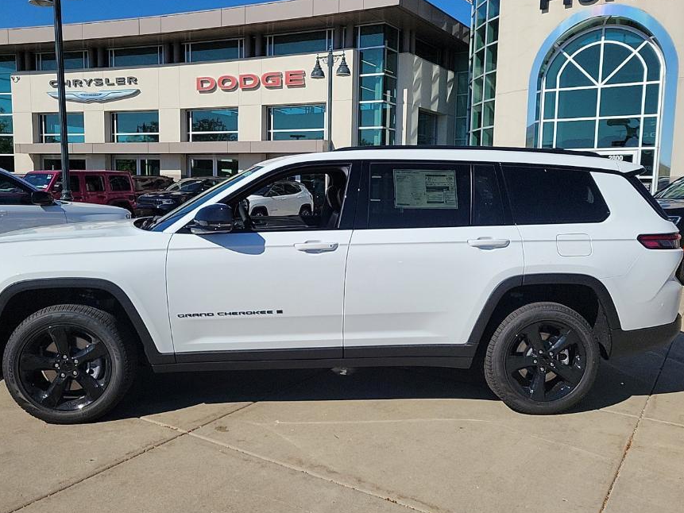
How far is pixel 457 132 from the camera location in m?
35.9

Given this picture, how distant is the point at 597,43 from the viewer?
841 inches

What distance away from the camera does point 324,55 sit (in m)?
30.5

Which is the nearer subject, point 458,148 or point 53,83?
point 458,148

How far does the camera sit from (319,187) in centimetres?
478

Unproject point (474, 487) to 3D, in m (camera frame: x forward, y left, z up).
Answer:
(3.22, -0.70, -1.22)

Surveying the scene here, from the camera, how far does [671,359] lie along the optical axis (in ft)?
18.2

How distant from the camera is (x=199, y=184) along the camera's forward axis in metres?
22.2

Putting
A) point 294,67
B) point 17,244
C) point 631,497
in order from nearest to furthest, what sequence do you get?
point 631,497 < point 17,244 < point 294,67

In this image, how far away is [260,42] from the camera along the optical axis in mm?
33338

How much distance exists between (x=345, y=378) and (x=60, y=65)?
34.5ft

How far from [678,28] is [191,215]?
2126 cm

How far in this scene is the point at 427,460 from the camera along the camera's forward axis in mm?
3493

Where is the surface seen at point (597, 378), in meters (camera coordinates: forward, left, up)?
(4.96, -2.07, -0.99)

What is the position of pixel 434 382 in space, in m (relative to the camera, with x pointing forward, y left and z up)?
(4.83, -0.73, -1.00)

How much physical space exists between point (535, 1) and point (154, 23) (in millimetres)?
21249

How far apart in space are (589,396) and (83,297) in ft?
12.0

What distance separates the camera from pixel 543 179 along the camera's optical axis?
4162 mm

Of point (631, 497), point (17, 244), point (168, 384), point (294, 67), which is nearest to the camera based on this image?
point (631, 497)

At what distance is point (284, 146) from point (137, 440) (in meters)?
29.0

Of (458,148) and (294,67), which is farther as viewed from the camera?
(294,67)

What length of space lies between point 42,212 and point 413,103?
86.5 feet
